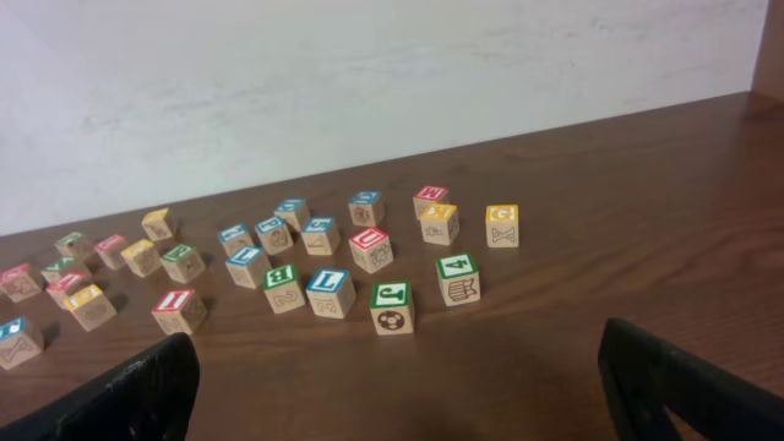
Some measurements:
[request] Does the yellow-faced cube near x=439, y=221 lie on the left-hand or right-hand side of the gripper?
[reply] Right.
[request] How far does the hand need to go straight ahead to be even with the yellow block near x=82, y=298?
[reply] Approx. 25.3 cm.
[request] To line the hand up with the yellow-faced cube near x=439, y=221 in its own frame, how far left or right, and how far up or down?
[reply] Right 4.9 cm, down 9.6 cm.
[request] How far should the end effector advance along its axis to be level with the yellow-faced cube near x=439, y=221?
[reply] Approx. 28.9 cm.
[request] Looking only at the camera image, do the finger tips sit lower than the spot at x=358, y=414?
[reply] No.
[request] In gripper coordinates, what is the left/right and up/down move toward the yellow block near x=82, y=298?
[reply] Left 30.9 cm, down 16.6 cm.
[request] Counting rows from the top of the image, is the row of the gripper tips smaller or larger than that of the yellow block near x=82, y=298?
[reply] Larger.
